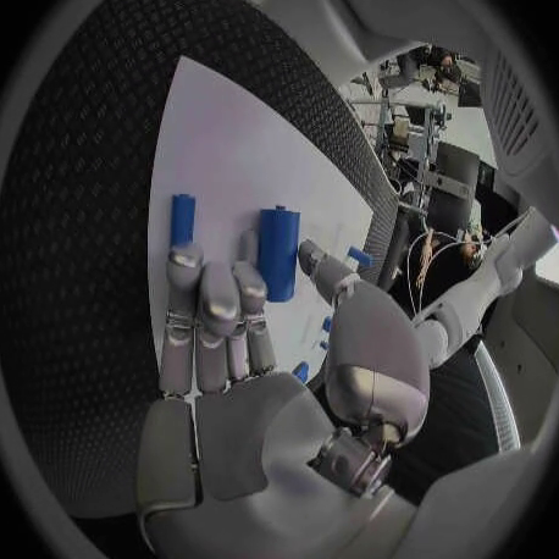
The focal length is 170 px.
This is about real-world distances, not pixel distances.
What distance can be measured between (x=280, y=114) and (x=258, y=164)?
4.3cm

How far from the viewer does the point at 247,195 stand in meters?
0.12

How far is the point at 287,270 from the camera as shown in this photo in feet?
0.45

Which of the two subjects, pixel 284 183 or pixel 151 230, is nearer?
pixel 151 230

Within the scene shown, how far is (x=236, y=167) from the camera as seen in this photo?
0.350 ft

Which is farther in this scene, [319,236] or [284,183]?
[319,236]

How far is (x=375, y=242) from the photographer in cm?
42.0

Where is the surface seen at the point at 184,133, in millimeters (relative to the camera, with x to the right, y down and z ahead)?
(-58, -72, 75)

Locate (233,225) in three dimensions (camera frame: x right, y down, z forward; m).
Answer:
(-0.036, -0.034, 0.122)

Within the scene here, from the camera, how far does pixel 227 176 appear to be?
105 millimetres

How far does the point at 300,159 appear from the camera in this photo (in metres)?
0.14

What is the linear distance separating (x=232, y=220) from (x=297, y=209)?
0.07m

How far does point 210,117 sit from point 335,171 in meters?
0.16

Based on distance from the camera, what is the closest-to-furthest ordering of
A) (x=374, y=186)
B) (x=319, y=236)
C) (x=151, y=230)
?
(x=151, y=230) → (x=319, y=236) → (x=374, y=186)

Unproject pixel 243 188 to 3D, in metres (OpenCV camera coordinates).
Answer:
(-0.028, -0.056, 0.117)

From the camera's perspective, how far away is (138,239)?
0.08 metres

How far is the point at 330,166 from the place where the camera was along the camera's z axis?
0.578ft

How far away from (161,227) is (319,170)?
0.526ft

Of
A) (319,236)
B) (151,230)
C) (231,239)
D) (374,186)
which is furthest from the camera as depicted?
(374,186)

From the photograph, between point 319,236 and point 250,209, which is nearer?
point 250,209

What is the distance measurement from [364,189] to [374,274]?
344 millimetres

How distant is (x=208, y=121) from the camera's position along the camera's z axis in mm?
81

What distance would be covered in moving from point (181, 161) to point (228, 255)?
6.7 centimetres
